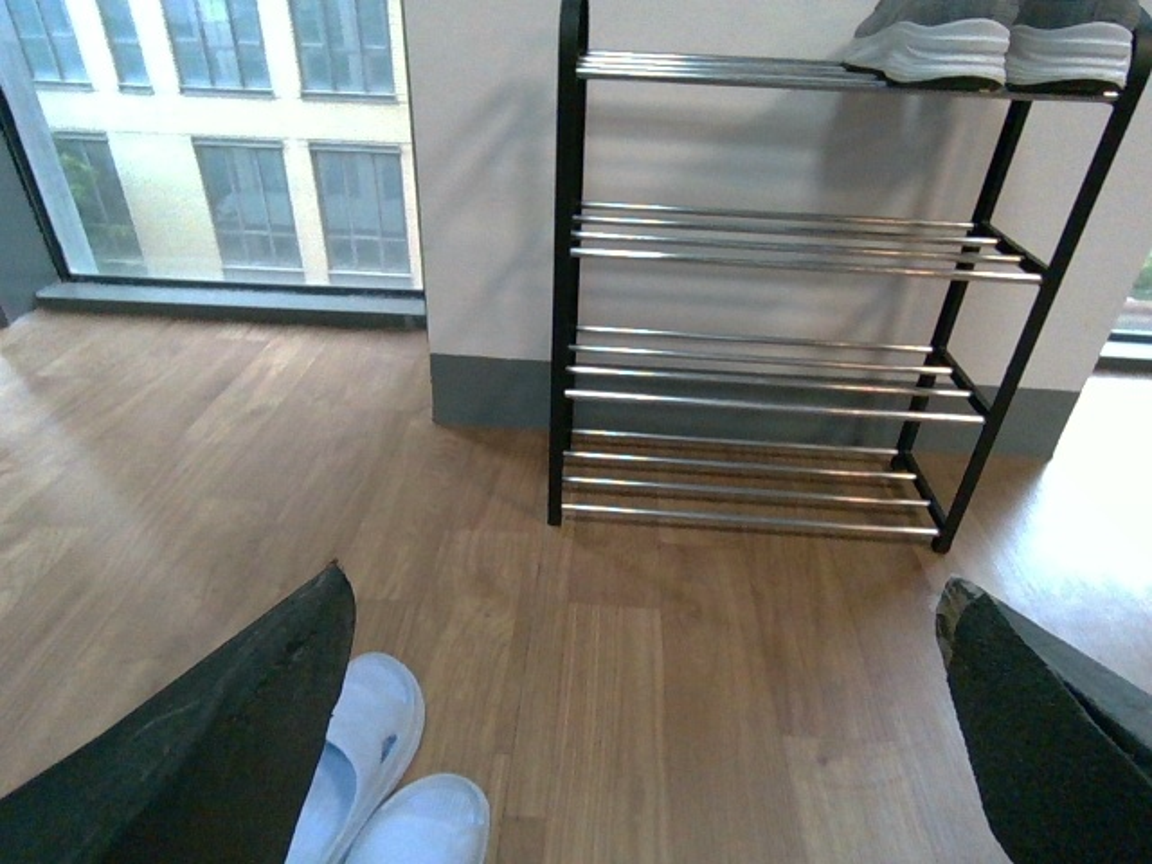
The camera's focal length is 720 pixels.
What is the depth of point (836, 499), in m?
0.925
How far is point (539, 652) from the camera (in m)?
0.740
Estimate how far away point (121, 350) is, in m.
1.397
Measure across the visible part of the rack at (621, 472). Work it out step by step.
Real size ≈ 47.6 cm
Opposite edges: (555, 270), (1061, 283)
Size in pixels = √((1061 - 555)² + (283 - 270)²) = 506 px
